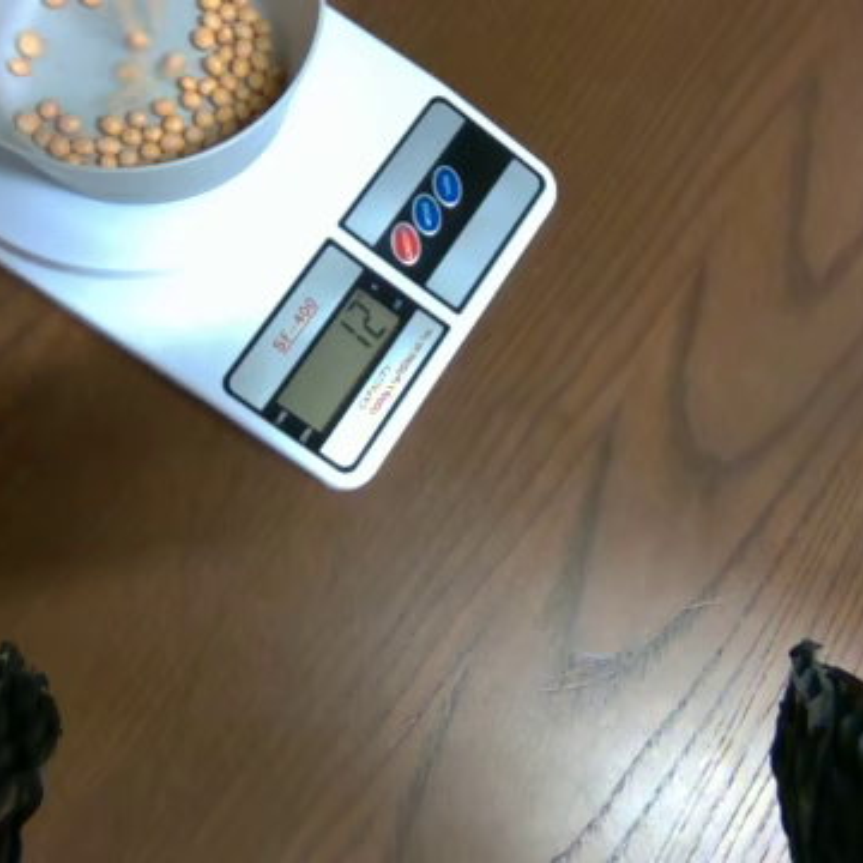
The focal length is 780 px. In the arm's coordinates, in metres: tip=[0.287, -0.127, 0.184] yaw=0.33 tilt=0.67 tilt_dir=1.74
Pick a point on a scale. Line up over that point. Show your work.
Scale: at (296, 288)
Going straight down, the gripper lands at: (350, 634)
Error right in the picture: about -0.023 m
Error up in the picture: about 0.120 m
Picture right, in the arm's axes = (cos(yaw), sin(yaw)) = (cos(0.33), sin(0.33)) = (0.946, 0.324)
Picture up, in the arm's axes = (-sin(yaw), cos(yaw)) = (-0.324, 0.946)
Move = error right * picture right + error up * picture up = -0.023 * (0.946, 0.324) + 0.120 * (-0.324, 0.946) = (-0.061, 0.106) m
Goal = tip + move = (0.287, -0.127) + (-0.061, 0.106) = (0.226, -0.021) m
Distance to move = sqrt((-0.061)^2 + 0.106^2) = 0.122 m
Lined up already (within 0.02 m)? 0.122 >= 0.02, so no
